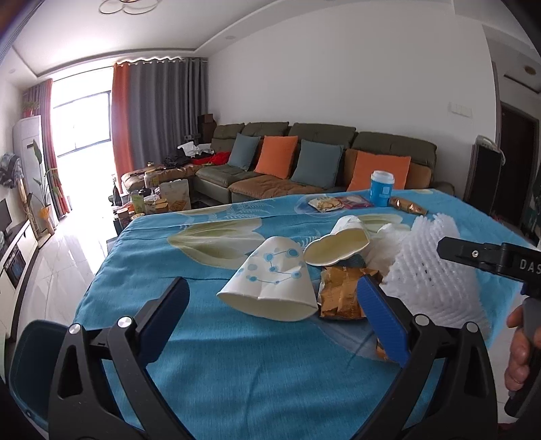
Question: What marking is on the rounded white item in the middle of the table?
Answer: Light blue spots

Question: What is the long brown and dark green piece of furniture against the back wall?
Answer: It is a sofa.

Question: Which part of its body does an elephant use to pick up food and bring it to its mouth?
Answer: An elephant uses its trunk.

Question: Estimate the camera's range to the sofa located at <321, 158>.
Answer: 159.3cm

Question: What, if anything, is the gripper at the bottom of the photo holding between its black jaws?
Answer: The gripper isn't holding anything between its jaws.

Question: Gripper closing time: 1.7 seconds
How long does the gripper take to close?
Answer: 1.7 seconds

